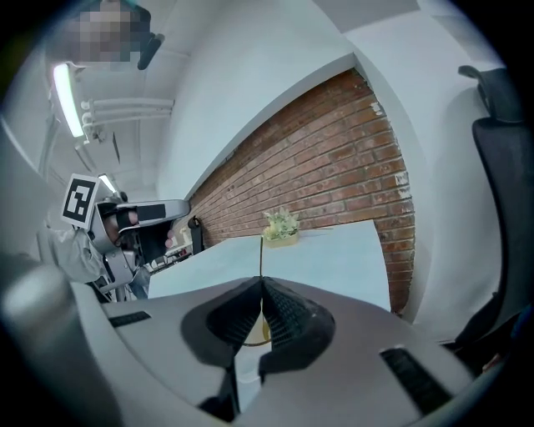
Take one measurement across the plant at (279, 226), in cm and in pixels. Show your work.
Real span ≈ 13.0 cm
Endpoints: (275, 213), (283, 238)
Span in the image = √((283 − 275)² + (238 − 213)²) = 26 px
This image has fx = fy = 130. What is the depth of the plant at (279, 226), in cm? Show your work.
Distance = focal length × real span ÷ span in the image = 130 × 13.0 ÷ 26 = 65.0 cm
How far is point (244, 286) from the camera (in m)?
0.088
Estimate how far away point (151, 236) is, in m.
0.152
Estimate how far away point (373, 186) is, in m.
0.436
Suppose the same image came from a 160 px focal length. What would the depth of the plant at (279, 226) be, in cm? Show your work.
Distance = focal length × real span ÷ span in the image = 160 × 13.0 ÷ 26 = 80.0 cm
